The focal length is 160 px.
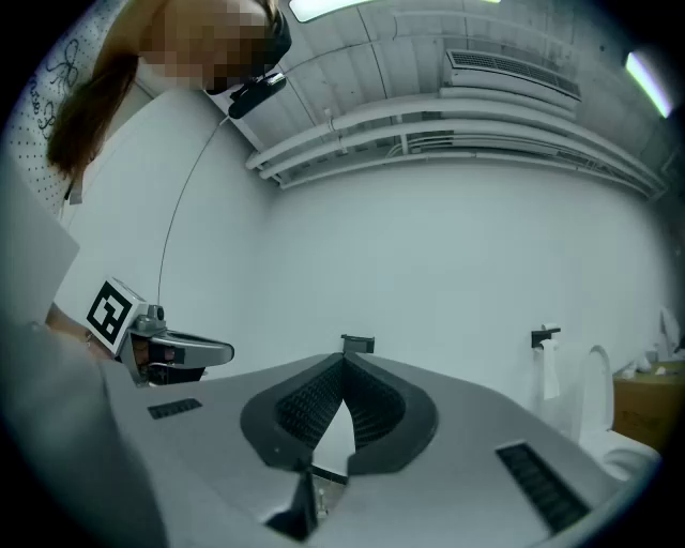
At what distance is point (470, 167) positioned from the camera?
0.998 meters

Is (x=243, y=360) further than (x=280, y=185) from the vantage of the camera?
No

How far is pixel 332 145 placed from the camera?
1122mm

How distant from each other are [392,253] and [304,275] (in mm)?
662

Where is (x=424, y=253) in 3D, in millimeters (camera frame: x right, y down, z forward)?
(509, -128, 948)

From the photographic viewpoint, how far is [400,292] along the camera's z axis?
3.045 ft

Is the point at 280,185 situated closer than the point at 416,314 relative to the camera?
No

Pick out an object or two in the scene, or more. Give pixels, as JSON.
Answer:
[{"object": "paper roll holder", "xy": [538, 338]}]

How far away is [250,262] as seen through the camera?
1.441 metres

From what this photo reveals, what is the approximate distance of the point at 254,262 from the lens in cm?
148.0

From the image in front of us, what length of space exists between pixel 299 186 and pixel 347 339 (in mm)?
1624

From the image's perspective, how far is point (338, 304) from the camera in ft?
3.424

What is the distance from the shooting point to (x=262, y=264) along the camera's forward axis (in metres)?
1.431

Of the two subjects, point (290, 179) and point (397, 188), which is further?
point (290, 179)

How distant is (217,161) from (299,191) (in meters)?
0.851

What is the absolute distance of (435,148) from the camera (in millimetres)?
1089

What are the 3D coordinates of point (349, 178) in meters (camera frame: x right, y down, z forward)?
(0.058, -0.904, 1.400)

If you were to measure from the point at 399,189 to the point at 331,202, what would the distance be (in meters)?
0.594
